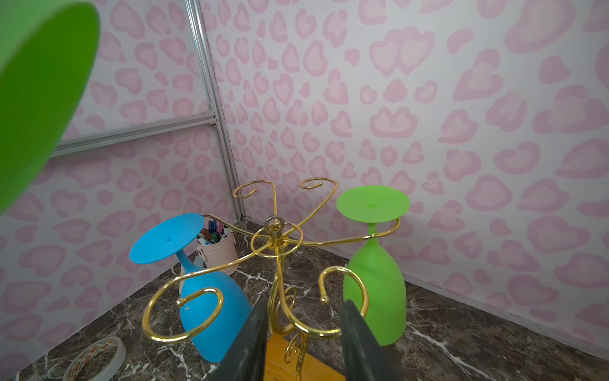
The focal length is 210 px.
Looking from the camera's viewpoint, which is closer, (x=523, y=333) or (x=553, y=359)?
(x=553, y=359)

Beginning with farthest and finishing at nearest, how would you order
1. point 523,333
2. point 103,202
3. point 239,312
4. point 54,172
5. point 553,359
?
point 103,202
point 54,172
point 523,333
point 553,359
point 239,312

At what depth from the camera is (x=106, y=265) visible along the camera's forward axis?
0.600 meters

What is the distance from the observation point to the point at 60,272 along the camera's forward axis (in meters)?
0.528

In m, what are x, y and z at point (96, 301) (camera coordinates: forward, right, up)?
(0.597, -0.579, -0.289)

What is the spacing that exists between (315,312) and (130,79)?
2.437 ft

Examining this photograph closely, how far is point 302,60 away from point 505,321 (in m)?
0.717

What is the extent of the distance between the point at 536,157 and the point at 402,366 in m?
0.422

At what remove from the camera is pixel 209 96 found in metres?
0.736

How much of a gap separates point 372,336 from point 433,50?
1.604 feet

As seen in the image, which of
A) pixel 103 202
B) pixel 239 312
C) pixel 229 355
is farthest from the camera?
pixel 103 202

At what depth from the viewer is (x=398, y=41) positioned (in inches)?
16.52

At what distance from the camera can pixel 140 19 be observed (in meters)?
0.567

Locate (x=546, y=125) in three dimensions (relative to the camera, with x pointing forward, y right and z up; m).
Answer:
(0.347, 0.398, 0.101)

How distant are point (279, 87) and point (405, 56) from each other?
330 millimetres

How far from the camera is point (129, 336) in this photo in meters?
0.495

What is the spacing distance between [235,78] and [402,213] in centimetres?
67.3

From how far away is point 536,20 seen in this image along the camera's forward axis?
317 millimetres

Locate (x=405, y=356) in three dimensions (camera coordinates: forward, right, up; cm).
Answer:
(40.8, 19.8, -29.6)

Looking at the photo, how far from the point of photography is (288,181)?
0.721 m

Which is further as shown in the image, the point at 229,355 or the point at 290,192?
the point at 290,192

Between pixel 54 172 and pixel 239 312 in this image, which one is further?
pixel 54 172

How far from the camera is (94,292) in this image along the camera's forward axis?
0.589 meters
